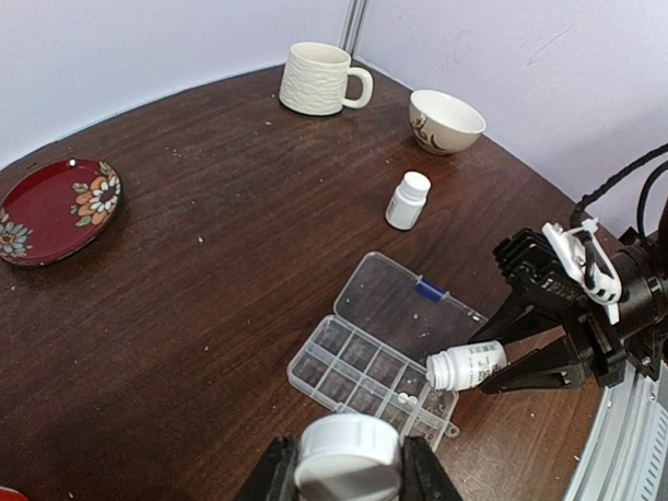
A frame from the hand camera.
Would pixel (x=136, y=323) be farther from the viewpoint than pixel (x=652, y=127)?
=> No.
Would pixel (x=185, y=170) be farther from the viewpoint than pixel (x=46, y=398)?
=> Yes.
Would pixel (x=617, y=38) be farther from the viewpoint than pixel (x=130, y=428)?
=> Yes.
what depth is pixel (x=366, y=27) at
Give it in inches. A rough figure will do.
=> ~29 inches.
